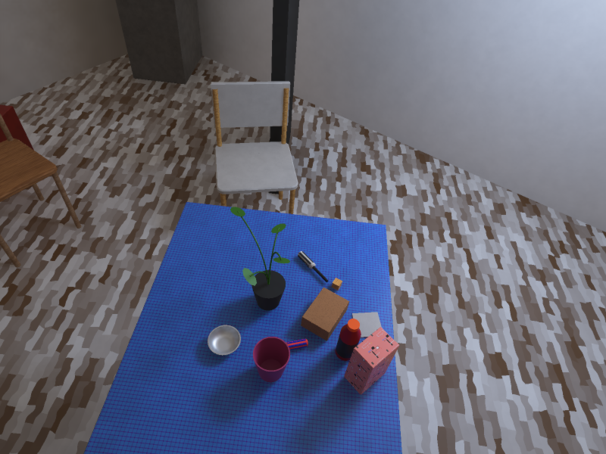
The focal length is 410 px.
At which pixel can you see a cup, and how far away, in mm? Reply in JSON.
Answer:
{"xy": [271, 358], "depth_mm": 1089}

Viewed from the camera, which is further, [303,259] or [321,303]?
[303,259]

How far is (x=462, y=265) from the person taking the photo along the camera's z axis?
2.562 metres

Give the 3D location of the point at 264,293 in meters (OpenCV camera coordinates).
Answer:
(-0.105, 0.181, 1.134)

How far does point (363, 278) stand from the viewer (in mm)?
1300

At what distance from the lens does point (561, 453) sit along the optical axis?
1.854 m

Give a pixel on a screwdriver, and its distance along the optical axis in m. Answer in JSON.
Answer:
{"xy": [298, 343], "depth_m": 1.109}

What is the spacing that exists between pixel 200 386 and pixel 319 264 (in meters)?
0.507

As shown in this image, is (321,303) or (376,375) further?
(321,303)

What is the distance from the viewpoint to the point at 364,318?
1198mm

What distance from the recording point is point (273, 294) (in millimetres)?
1132

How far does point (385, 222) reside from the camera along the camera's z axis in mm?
2768

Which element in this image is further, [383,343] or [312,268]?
[312,268]

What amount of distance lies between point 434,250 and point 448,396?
936mm

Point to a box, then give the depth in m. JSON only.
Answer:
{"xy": [370, 360], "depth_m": 0.946}

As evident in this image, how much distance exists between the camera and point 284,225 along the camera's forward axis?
3.781 feet

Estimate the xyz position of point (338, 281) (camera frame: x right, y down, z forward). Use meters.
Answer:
(0.107, 0.164, 1.258)

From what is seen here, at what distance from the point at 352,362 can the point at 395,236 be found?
1.769m

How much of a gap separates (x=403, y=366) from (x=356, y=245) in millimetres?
991

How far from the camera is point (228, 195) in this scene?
9.265ft
